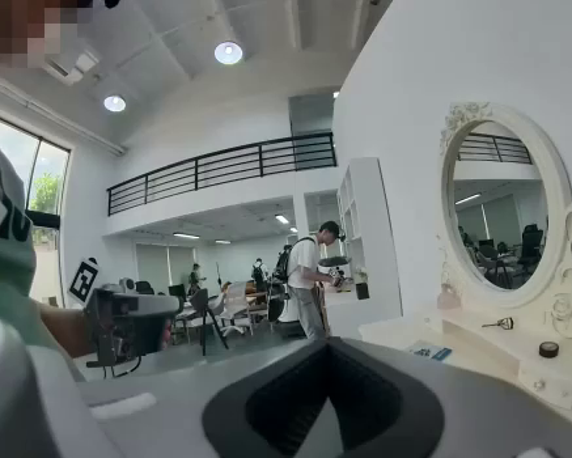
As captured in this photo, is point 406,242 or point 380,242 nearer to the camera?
point 406,242

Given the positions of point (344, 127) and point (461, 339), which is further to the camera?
point (344, 127)

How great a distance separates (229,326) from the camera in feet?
10.226

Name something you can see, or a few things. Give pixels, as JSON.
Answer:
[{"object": "container", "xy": [549, 350]}]

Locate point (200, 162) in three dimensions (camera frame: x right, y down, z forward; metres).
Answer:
(-1.997, -1.523, 4.498)

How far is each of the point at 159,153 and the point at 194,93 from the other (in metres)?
1.845

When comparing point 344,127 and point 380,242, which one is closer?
point 380,242

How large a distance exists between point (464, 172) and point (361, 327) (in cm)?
85.1

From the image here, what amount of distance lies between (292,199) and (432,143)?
334.8 cm

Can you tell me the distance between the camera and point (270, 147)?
421.8 centimetres

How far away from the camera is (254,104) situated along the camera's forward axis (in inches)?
178.83

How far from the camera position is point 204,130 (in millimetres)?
4698

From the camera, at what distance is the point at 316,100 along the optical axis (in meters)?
4.472

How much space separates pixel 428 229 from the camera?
836 mm

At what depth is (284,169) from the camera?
13.479 feet

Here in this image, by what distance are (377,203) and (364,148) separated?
2.346ft

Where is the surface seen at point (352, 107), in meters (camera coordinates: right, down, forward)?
(0.713, -1.417, 2.012)

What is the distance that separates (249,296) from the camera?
3.546m
